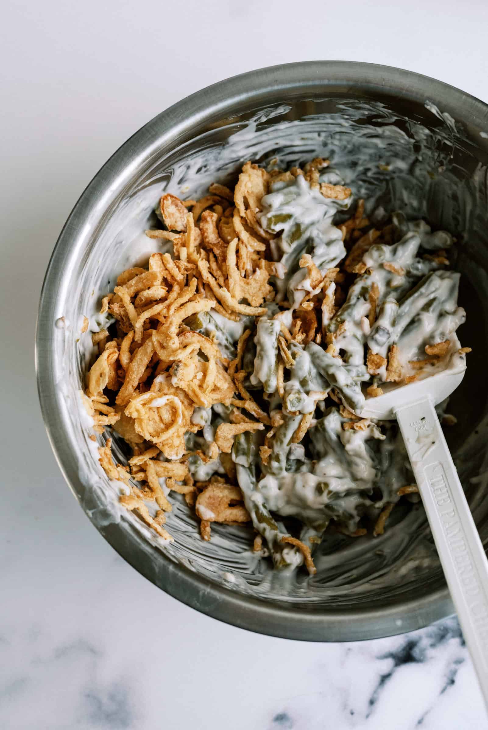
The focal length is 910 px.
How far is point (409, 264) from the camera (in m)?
0.436
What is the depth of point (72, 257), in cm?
37.9
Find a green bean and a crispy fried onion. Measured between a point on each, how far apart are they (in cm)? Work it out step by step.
Green bean: pixel (259, 504), depth ≈ 42.6 cm
Crispy fried onion: pixel (161, 420), depth ≈ 40.7 cm
Difference in the image plane ≈ 6.0 cm
Depth difference = 42.6 − 40.7 = 1.9 cm
Distance = √(difference in the image plane² + depth difference²) = √(6.0² + 1.9²) = 6.3 cm
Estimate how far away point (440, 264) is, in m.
0.443
